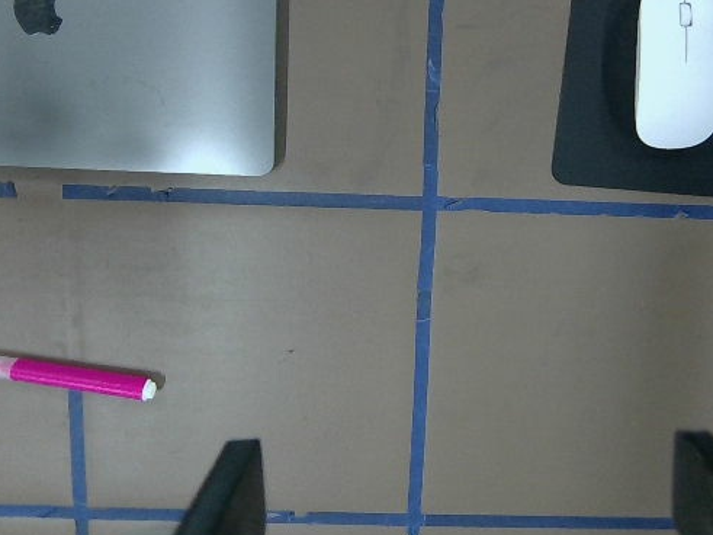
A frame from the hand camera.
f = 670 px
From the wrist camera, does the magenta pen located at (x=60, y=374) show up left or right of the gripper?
My answer: left.
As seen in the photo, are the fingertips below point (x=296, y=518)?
No.
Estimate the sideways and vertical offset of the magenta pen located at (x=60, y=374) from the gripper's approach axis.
Move the gripper 10.3 inches to the left and 3.4 inches down.
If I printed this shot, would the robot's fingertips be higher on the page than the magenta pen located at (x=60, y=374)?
No.
